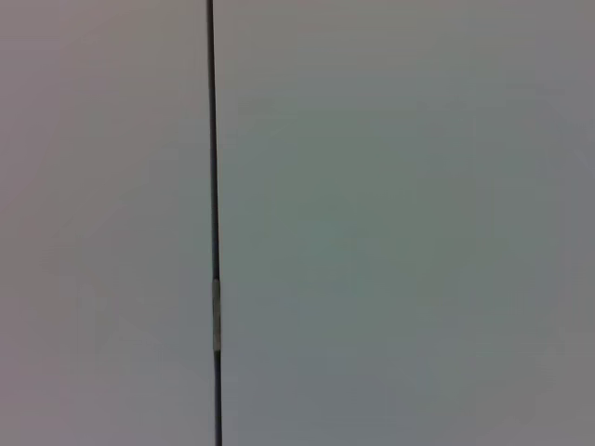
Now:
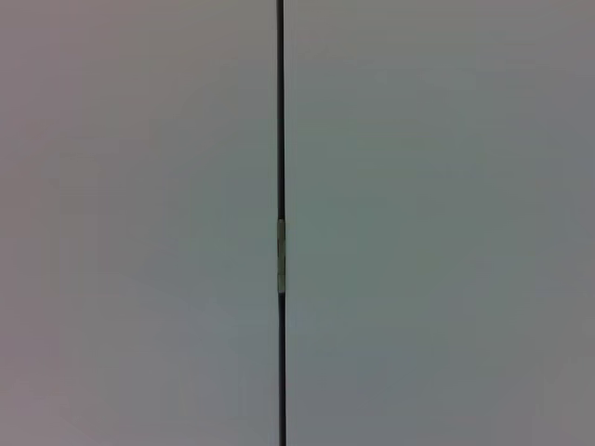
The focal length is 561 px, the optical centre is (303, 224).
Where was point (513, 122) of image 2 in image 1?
[425, 186]
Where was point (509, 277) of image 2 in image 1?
[429, 329]
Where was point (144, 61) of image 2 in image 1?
[82, 132]
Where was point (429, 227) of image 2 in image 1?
[354, 283]
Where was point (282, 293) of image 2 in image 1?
[217, 350]
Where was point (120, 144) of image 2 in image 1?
[57, 210]
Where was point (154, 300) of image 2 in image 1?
[90, 362]
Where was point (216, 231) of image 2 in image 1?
[152, 292]
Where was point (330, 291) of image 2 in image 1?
[264, 347]
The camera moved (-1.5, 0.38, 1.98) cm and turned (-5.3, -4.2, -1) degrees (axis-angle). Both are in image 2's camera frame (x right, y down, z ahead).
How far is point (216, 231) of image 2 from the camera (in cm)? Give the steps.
Match in image 1: (152, 292)
Lens distortion: small
Without the rotation = (152, 292) rotated by (5.3, 4.2, 1) degrees = (196, 237)
Disparity in x = 196 - 216 = -20 px
Pixels from centre = 196 - 303 = -107 px
Depth = (focal length * move right - pixels from centre * move ahead) / disparity = (561 * (-1.5) - (-107) * 1.98) / (-20) = (-841.5 - (-211.86)) / (-20) = -629.64 / (-20) = 31.5 cm
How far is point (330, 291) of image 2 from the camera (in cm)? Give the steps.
Match in image 1: (264, 347)
Lens distortion: small
Without the rotation = (264, 347) rotated by (5.3, 4.2, 1) degrees = (304, 293)
Disparity in x = 304 - 330 = -26 px
Pixels from centre = 304 - 303 = 1 px
Depth = (focal length * move right - pixels from centre * move ahead) / disparity = (561 * (-1.5) - 1 * 1.98) / (-26) = (-841.5 - 1.98) / (-26) = -843.48 / (-26) = 32.4 cm
